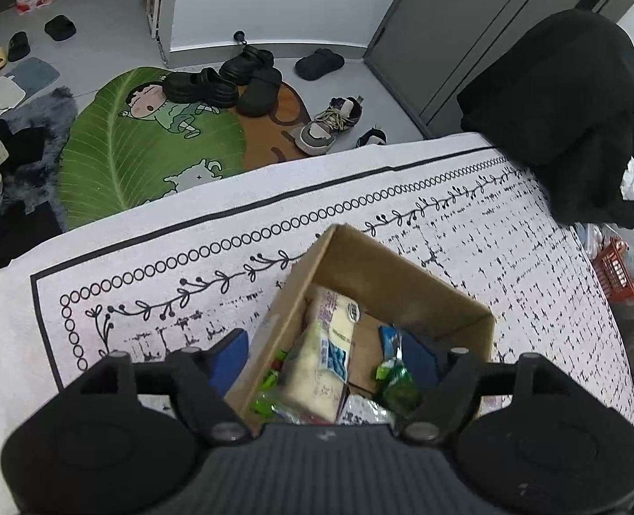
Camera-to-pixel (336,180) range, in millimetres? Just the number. 358
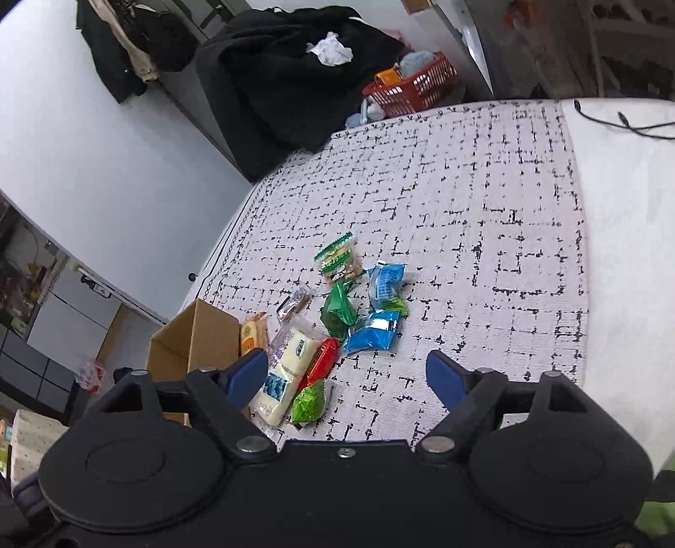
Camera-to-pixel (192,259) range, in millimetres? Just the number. 1475
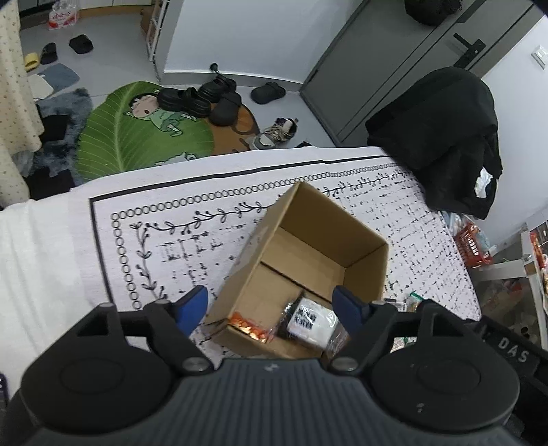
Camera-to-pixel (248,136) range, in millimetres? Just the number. 1098
